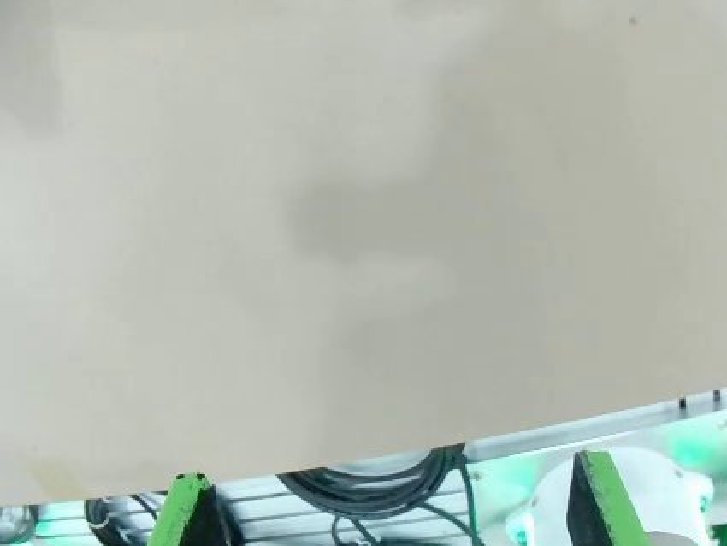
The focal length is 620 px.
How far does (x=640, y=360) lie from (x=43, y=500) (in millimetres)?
421

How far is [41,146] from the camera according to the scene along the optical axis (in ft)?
0.89

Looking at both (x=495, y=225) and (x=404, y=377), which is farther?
(x=404, y=377)

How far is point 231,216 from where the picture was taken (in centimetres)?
27.4

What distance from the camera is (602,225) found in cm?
24.7

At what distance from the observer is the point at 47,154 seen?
0.27 meters

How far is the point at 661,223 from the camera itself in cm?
24.2

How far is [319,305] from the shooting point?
0.944 feet

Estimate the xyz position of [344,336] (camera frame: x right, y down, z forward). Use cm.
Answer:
(-0.9, 3.0, 29.4)

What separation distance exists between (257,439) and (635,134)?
0.812ft

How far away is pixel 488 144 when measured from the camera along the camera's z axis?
24.1cm

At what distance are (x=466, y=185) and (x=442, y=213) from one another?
16 mm

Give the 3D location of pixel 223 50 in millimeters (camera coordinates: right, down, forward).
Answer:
(-57, -92, 240)

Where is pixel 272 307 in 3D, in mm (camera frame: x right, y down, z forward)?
(-43, 16, 293)

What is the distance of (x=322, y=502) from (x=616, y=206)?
408 mm

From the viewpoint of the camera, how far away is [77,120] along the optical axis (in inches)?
10.35

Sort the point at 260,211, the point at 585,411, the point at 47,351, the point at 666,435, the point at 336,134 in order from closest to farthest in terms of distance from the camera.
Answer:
the point at 336,134, the point at 260,211, the point at 585,411, the point at 47,351, the point at 666,435

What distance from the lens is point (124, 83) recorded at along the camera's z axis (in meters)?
0.25

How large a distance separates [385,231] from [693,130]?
0.14 meters

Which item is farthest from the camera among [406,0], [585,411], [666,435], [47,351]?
[666,435]

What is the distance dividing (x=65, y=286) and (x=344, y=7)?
203mm

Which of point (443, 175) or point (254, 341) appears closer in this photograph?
point (443, 175)

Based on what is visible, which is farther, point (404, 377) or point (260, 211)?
point (404, 377)
